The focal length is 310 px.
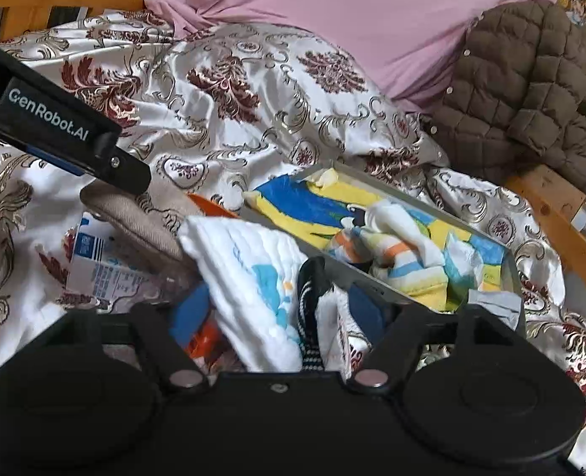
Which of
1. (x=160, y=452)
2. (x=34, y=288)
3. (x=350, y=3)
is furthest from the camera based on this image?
(x=350, y=3)

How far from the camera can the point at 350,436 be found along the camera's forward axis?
4.4 cm

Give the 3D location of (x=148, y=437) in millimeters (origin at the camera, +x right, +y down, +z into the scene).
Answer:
(-24, 34, 41)

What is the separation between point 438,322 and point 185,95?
61.8cm

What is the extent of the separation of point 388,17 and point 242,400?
1.160 metres

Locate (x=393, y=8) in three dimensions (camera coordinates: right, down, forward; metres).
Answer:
(0.348, -0.784, 0.828)

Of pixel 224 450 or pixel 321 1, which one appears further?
pixel 321 1

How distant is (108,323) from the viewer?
79 millimetres

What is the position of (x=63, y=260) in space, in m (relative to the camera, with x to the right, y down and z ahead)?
(-0.205, 0.023, 0.226)

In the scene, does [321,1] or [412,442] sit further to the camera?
[321,1]

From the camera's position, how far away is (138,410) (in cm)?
4.5

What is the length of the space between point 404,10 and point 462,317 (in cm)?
114.7

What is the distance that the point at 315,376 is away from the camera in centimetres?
6.2

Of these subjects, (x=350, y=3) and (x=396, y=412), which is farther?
(x=350, y=3)

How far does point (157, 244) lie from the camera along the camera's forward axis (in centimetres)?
19.3

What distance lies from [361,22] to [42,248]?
1.075m

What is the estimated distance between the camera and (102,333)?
76mm

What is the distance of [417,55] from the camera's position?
2.914 ft

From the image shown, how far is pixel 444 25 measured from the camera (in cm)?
82.7

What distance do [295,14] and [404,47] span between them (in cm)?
38.7

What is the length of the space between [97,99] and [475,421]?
59.5 centimetres

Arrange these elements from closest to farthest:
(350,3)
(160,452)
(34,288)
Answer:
(160,452), (34,288), (350,3)

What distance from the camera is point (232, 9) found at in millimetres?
785
